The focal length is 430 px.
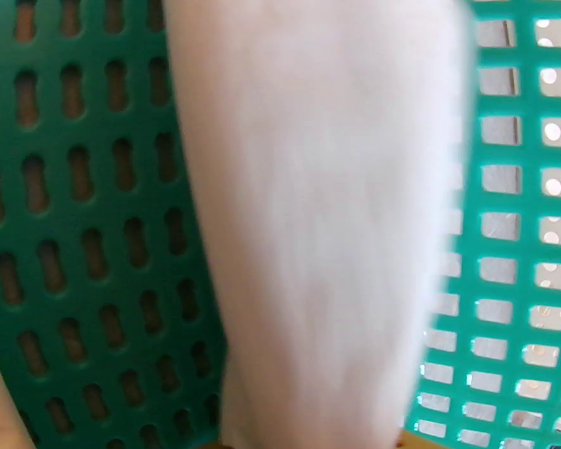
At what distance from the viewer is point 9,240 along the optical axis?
66mm

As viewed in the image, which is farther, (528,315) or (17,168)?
(528,315)

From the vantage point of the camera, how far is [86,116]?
0.240 feet

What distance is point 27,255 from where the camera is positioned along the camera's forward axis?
6.9 centimetres

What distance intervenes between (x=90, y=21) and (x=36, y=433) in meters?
0.09

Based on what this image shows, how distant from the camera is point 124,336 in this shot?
0.279 feet

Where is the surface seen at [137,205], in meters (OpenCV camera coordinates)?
(-0.029, -0.004, 0.084)

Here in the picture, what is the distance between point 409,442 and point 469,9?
0.10m

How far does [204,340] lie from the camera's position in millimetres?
98

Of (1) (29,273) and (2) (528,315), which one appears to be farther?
(2) (528,315)

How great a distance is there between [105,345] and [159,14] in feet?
0.23

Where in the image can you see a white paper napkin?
(317, 131)

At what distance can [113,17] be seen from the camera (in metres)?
0.07

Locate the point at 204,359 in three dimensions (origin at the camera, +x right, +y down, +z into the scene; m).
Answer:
(-0.019, 0.033, 0.099)

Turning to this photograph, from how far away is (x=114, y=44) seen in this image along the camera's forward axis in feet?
0.24

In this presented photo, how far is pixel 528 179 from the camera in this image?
3.40 inches
